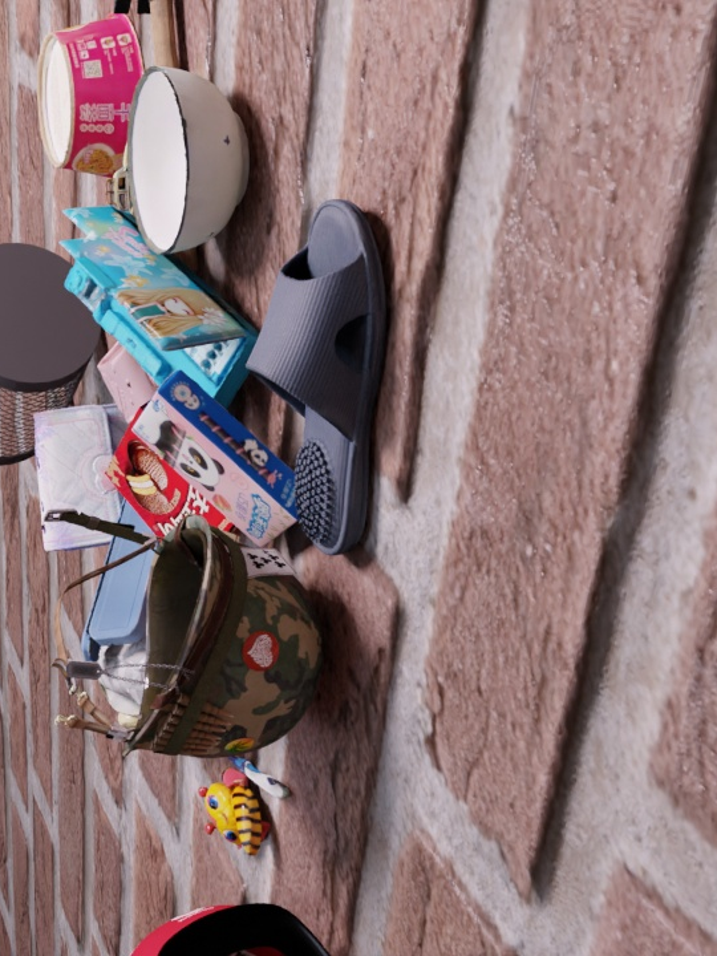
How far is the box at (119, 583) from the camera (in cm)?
124.5
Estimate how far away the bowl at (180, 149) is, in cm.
103.5
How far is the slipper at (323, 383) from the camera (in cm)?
87.8
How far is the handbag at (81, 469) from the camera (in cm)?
136.5
